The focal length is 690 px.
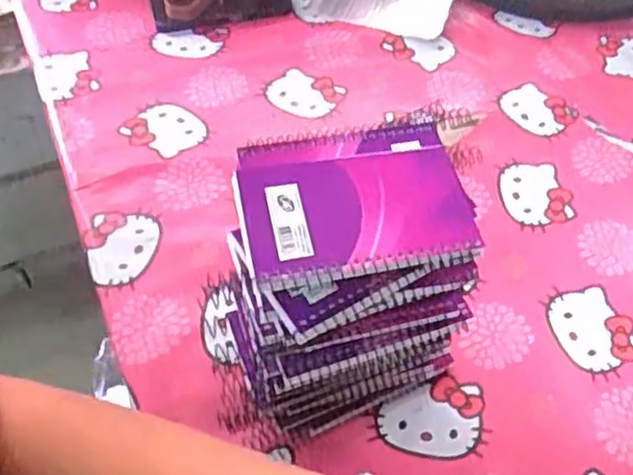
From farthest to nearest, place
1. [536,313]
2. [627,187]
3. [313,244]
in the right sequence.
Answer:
[627,187], [536,313], [313,244]

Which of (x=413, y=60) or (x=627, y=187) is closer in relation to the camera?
(x=627, y=187)

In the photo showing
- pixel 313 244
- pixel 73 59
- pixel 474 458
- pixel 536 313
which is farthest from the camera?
pixel 73 59

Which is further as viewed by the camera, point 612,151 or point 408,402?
point 612,151

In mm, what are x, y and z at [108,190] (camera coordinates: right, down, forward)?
(-197, -44, 670)

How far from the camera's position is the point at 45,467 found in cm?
33.0

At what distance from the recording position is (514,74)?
2.595 ft

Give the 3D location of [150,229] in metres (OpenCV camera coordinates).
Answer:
(-0.154, -0.008, 0.654)

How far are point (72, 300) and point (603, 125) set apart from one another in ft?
3.44

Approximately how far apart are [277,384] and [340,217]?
0.12 meters

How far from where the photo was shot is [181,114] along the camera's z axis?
2.419ft

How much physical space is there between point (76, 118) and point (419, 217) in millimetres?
468

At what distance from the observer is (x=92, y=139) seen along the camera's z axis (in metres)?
0.71

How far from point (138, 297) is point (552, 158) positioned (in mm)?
437

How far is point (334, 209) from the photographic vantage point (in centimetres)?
40.3

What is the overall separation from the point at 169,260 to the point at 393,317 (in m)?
0.27

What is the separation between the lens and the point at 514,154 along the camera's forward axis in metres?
0.71

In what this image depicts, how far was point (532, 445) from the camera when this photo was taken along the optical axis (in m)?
0.54

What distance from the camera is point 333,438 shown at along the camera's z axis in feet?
1.78

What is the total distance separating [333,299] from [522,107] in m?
0.46

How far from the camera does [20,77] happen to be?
1.07 meters

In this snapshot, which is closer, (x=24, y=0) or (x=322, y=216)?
(x=322, y=216)

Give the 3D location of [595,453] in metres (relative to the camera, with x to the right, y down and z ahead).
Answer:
(0.220, 0.170, 0.540)
